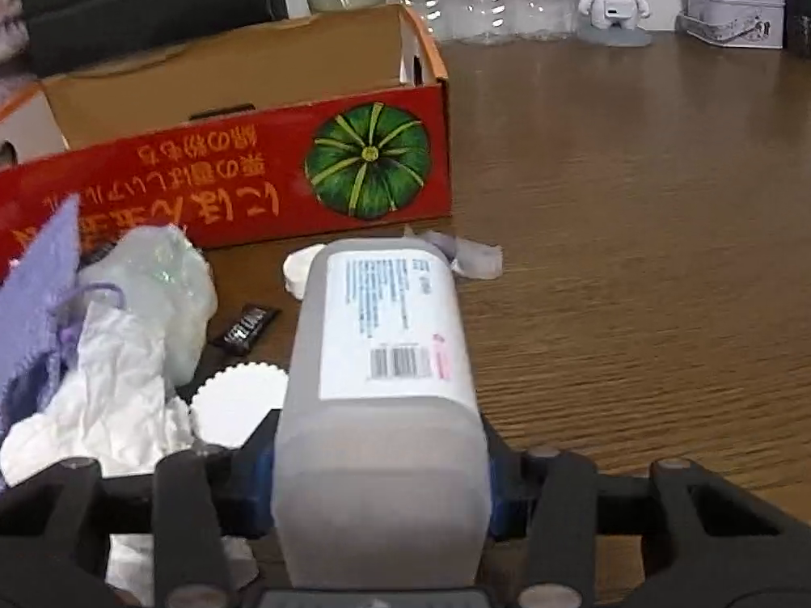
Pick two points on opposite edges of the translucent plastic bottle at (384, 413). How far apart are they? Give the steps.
Physical size: about 3.1 cm
Endpoints: (281, 413), (478, 413)
Apparent size = 478 - 281 = 197 px
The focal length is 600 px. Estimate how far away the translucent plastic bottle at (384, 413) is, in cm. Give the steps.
Distance = focal length * physical size / apparent size = 600 * 3.1 / 197 = 9.4 cm
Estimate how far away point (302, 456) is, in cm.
8.7
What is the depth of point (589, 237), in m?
0.269
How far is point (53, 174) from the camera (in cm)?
27.0
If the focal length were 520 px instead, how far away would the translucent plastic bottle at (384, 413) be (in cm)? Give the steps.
Distance = focal length * physical size / apparent size = 520 * 3.1 / 197 = 8.2 cm
